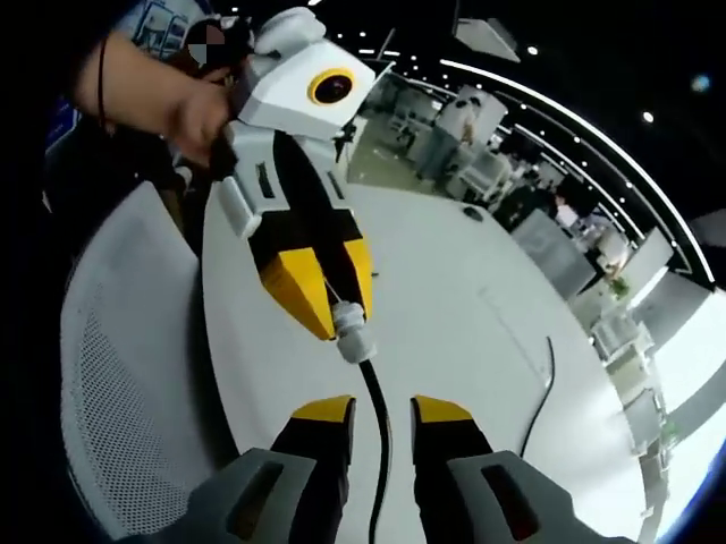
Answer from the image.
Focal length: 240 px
range delta the surface at <458, 205> minus the surface at <214, 212>: 22.4 in
more distant: the surface at <313, 158> or the surface at <551, 383>: The surface at <551, 383>
d(the surface at <214, 212>, the surface at <489, 153>): 116.8 in
distance from camera to the surface at <517, 104>: 127.5 in
the surface at <376, 489> vs the surface at <489, 153> farther: The surface at <489, 153>
distance between the surface at <313, 158> and the surface at <458, 205>: 37.2 in
